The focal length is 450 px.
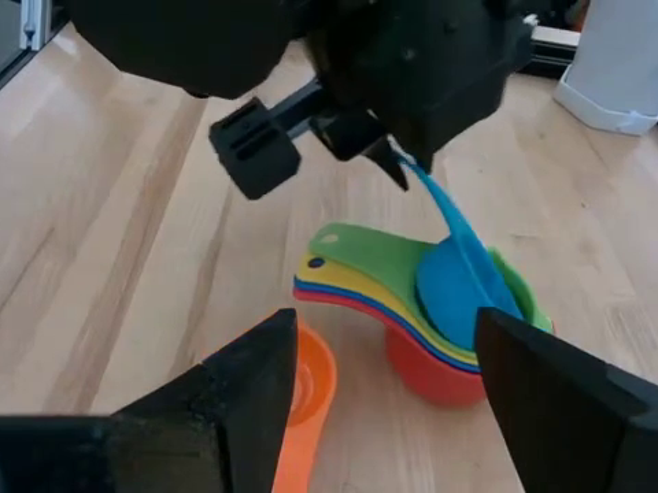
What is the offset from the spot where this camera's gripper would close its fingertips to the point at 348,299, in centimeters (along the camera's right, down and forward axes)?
(-0.3, 0.9, 13.2)

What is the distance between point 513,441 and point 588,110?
53.6 cm

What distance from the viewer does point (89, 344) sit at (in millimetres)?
262

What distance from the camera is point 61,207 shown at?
1.081 feet

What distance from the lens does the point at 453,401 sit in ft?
0.849

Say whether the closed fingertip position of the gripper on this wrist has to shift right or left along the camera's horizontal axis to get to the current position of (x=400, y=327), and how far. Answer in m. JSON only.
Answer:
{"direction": "right", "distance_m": 0.024}

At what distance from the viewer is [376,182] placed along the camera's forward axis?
0.393 meters

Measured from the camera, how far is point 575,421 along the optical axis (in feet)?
0.215

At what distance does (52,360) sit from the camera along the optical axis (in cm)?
25.2

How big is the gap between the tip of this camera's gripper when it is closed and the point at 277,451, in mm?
39

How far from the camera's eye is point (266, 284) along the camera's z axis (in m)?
0.306

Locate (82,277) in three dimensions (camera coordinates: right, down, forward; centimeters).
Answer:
(-16.0, 2.0, 29.2)

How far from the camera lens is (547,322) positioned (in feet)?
0.792

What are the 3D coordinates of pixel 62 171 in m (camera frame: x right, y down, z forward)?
(-0.211, -0.059, 0.355)

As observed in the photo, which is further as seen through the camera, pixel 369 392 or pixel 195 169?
pixel 195 169

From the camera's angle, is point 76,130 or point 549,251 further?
point 76,130

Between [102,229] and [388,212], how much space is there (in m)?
0.218

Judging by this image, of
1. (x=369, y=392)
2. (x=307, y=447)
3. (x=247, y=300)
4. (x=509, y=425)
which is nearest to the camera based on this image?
(x=509, y=425)

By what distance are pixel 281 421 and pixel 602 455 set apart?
0.056 m

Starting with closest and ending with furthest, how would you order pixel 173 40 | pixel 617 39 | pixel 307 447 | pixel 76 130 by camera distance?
pixel 173 40 → pixel 307 447 → pixel 76 130 → pixel 617 39

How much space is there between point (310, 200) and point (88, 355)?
0.635 feet

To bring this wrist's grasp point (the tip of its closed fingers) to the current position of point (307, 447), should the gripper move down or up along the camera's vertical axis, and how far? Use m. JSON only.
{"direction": "down", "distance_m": 0.078}

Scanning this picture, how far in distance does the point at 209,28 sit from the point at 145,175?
27.8 centimetres

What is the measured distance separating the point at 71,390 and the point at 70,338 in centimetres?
3.3

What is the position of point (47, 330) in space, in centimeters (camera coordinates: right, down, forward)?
(-16.7, 5.0, 26.4)

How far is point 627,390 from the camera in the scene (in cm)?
6.3

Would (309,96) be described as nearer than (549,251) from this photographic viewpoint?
Yes
